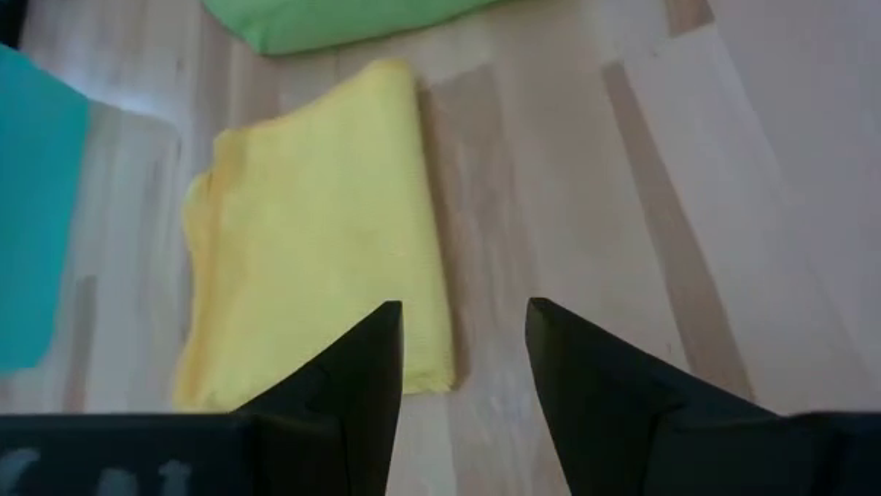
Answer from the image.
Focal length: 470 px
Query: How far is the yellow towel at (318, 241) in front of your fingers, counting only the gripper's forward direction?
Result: 5.2 inches
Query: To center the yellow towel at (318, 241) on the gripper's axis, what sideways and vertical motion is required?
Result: left: 2.5 inches, then down: 1.2 inches
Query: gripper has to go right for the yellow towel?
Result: no
